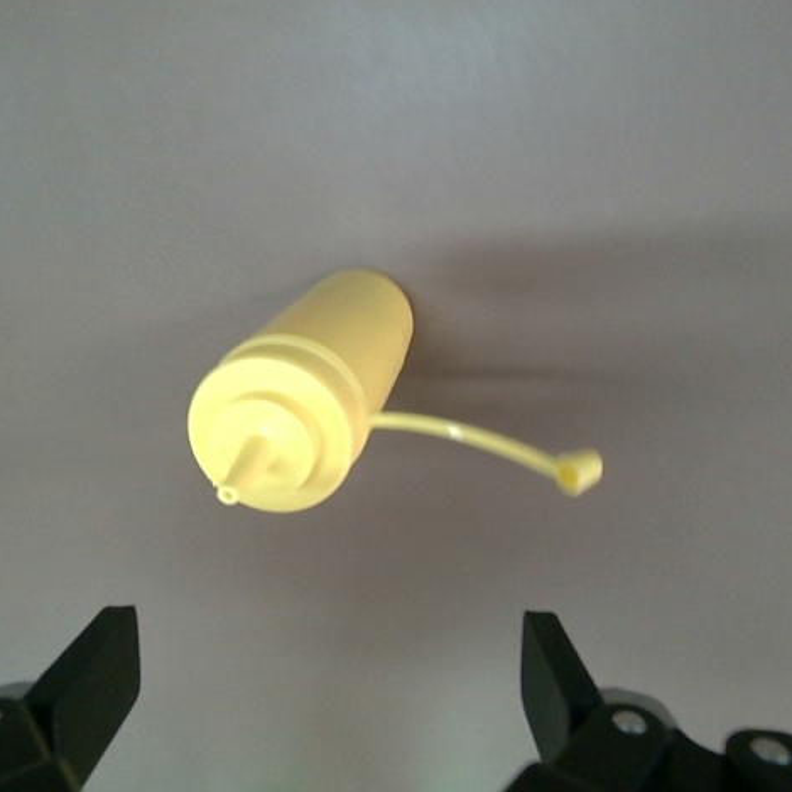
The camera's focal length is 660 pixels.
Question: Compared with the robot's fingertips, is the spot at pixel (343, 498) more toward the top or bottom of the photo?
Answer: top

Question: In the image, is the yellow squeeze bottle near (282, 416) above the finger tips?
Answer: yes

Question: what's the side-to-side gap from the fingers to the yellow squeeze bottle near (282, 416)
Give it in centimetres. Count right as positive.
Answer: -2.1

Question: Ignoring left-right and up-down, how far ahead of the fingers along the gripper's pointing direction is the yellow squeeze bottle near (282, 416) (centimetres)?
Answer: 6.3

